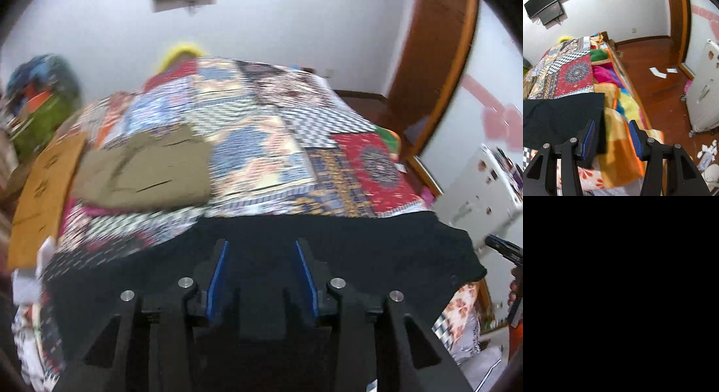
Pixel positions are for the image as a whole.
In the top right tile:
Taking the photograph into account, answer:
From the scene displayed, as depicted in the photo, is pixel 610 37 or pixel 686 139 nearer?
pixel 686 139

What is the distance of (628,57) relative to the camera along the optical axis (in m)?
1.250

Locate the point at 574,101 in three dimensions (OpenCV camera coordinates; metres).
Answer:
(-0.121, 0.008, 0.221)

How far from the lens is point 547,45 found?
105.9cm

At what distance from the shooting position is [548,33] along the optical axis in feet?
2.954

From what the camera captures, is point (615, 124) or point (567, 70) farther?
point (567, 70)

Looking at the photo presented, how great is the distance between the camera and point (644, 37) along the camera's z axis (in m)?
1.566

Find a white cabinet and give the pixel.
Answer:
(710,90)

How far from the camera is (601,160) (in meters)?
0.132

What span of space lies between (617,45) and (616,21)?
470mm

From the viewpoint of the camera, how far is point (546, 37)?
3.038ft

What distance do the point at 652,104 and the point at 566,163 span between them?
32.04 inches

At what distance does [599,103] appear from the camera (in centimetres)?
21.0

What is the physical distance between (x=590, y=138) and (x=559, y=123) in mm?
148

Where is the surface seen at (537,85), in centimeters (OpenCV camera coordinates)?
(-42.9, -7.0, 33.9)

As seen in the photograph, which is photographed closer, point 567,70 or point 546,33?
point 567,70

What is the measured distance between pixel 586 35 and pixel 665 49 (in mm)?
1375

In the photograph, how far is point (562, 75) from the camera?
338 mm
